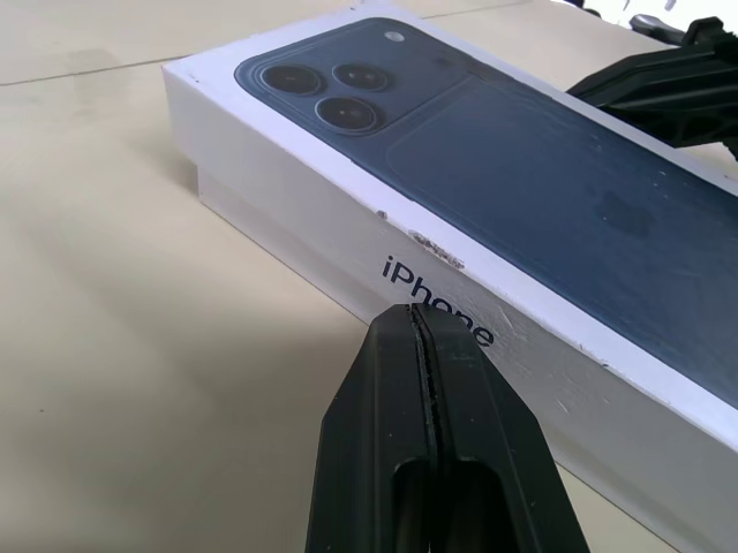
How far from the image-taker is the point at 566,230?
0.10 m

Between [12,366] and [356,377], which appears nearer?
[356,377]

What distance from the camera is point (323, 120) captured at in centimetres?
11.1

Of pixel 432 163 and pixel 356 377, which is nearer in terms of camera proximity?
pixel 356 377

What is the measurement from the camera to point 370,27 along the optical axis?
15.3 cm

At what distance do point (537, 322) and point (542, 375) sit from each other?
14mm

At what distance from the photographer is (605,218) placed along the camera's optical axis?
11.1 cm

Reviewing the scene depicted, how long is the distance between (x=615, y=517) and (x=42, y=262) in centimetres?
16.3

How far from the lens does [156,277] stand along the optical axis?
0.421 ft

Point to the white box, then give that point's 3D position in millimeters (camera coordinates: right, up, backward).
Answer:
(264, 225), at (-30, 16, -131)

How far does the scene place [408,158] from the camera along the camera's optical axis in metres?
0.11

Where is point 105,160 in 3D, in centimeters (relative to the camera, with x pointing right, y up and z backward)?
(-9.4, 4.2, -15.9)

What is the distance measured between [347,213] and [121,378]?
0.07 m

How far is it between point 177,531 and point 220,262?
0.07 m

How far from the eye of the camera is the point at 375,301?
4.50 inches

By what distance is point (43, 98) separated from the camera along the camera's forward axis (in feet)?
0.59

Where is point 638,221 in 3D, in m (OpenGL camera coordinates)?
(0.067, 0.015, -0.113)

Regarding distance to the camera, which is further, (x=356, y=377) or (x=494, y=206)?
(x=494, y=206)
